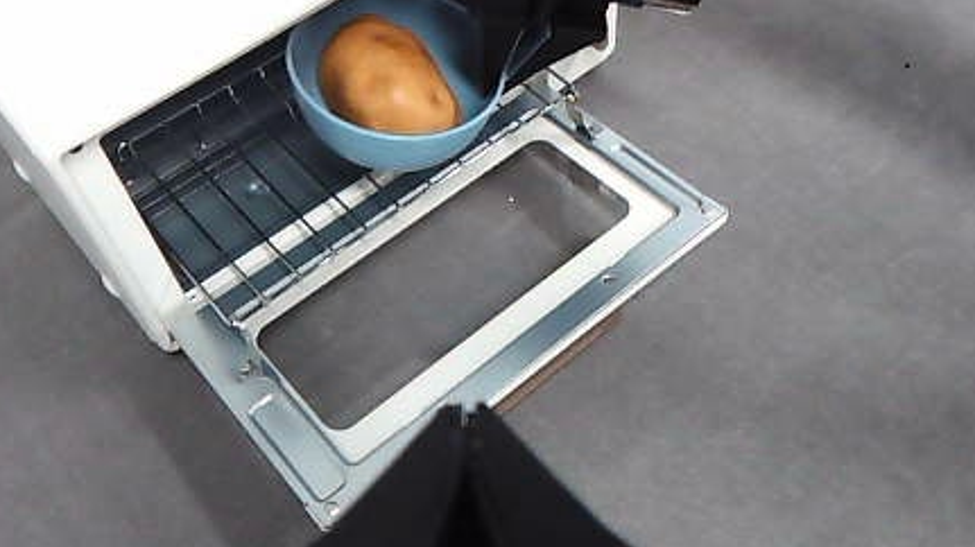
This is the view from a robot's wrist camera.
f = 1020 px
Operator: After a horizontal flip of the picture, would the cream TOSHIBA oven seen at (114,5) sit further to the left or right than the orange-brown potato seen at (381,77)?
A. right B. left
Robot: A. right
Operator: After rotating the picture half a turn, is the cream TOSHIBA oven seen at (114,5) on the left or right of the orange-brown potato seen at (381,77)?
A. right B. left
Robot: A. right
